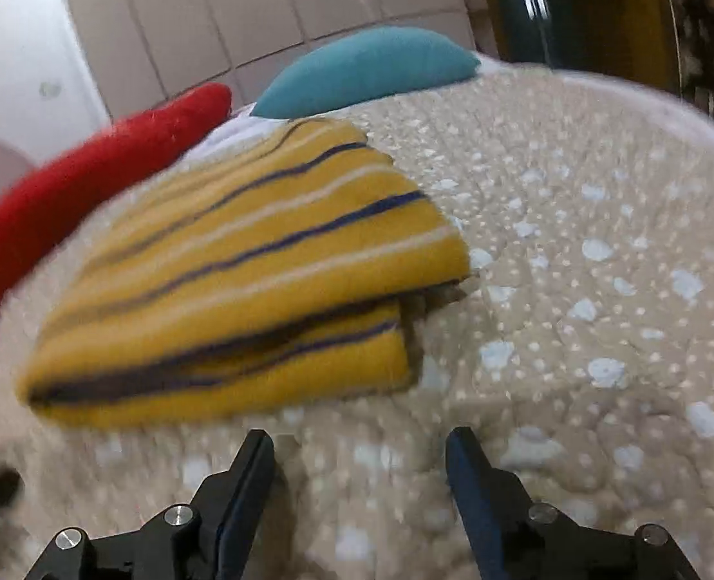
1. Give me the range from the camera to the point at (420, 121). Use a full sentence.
From the viewpoint of this photo, the point at (420, 121) is 40.6 cm away.
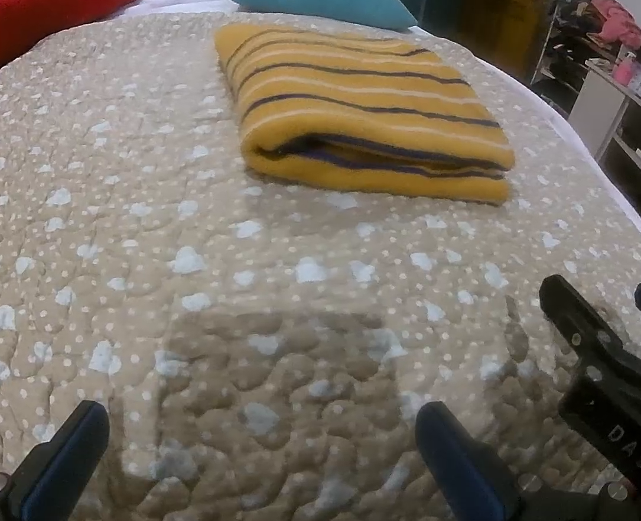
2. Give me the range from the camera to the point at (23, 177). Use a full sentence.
From the viewpoint of this photo, the point at (23, 177) is 18.9 cm away.
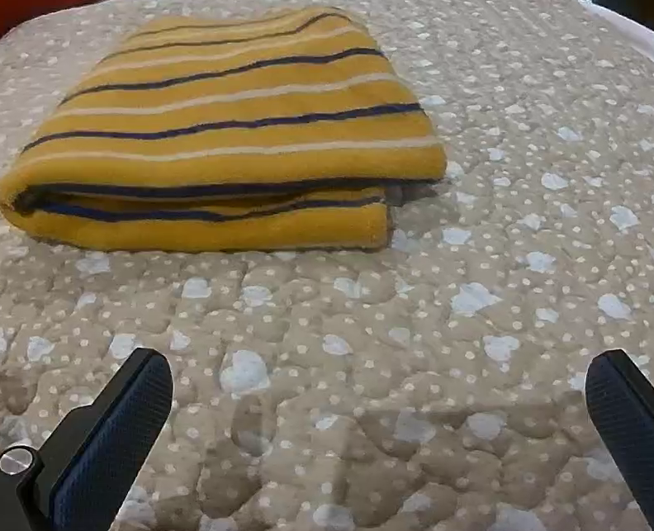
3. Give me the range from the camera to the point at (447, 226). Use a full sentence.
From the viewpoint of this photo, the point at (447, 226) is 23.0 cm away.
